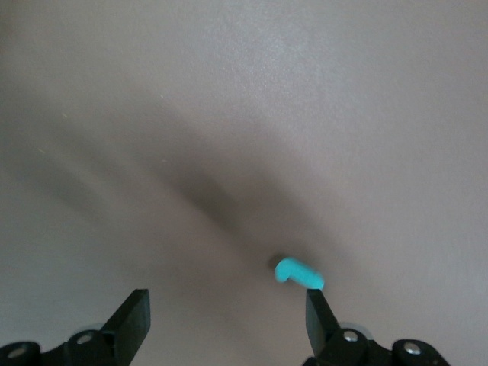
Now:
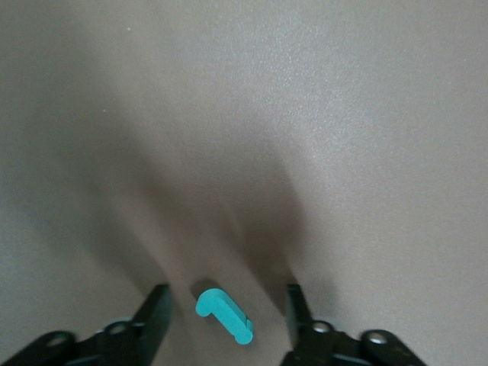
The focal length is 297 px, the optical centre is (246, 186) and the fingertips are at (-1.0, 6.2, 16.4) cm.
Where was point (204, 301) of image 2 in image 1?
[282, 270]
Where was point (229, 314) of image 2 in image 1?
[303, 273]
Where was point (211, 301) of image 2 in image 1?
[287, 268]
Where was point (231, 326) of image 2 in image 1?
[306, 281]
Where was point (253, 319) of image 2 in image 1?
[320, 269]
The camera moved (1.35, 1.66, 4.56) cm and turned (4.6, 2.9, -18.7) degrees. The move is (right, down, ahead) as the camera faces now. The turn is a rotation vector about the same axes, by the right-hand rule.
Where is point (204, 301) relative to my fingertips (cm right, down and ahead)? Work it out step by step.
In image 1: (282, 270)
Lens distortion: small
Corrected for the turn = (282, 270) rotated by (-4.6, -2.9, 18.7) degrees = (234, 301)
Shift in x = 234 − 204 = 30 px
Pixels from centre = 234 − 246 = -12 px
Depth = (focal length × move right − pixels from centre × move ahead) ÷ shift = (297 × 1.35 − (-12) × 4.56) ÷ 30 = (400.95 − (-54.72)) ÷ 30 = 455.67 ÷ 30 = 15.2 cm
Right of the camera = (x − centre x) × depth ÷ focal length = (204 − 246) × 15.2 ÷ 297 = -2.1 cm
Down from the camera = (y − centre y) × depth ÷ focal length = (301 − 186) × 15.2 ÷ 297 = 5.9 cm
From the fingertips = (right, down, depth) − fingertips = (-2.1, 5.9, 15.2) − (-1.0, 6.2, 16.4) = (-1.1, -0.3, -1.2) cm
If I closed now, would that point be between the fingertips? yes
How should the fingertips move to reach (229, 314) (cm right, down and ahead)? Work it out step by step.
In image 1: (303, 273)
Lens distortion: small
Corrected for the turn = (303, 273) rotated by (-4.6, -2.9, 18.7) degrees = (254, 310)
Shift in x = 254 − 229 = 25 px
Pixels from centre = 254 − 246 = 8 px
Depth = (focal length × move right − pixels from centre × move ahead) ÷ shift = (297 × 1.35 − 8 × 4.56) ÷ 25 = (400.95 − 36.48) ÷ 25 = 364.47 ÷ 25 = 14.6 cm
Right of the camera = (x − centre x) × depth ÷ focal length = (229 − 246) × 14.6 ÷ 297 = -0.8 cm
Down from the camera = (y − centre y) × depth ÷ focal length = (314 − 186) × 14.6 ÷ 297 = 6.3 cm
From the fingertips = (right, down, depth) − fingertips = (-0.8, 6.3, 14.6) − (-1.0, 6.2, 16.4) = (0.2, 0.1, -1.8) cm
If I closed now, would that point be between the fingertips? yes
